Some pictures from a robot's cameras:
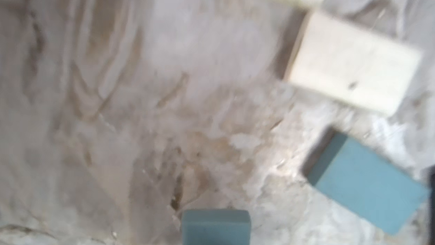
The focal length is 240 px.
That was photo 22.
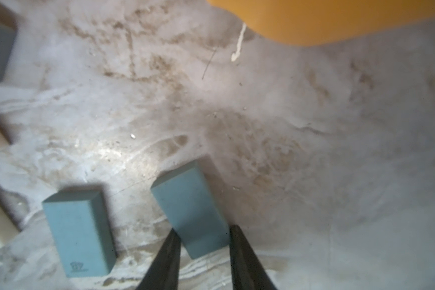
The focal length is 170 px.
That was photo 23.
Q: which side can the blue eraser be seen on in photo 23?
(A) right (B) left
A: B
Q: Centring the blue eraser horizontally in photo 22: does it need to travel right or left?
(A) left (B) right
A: A
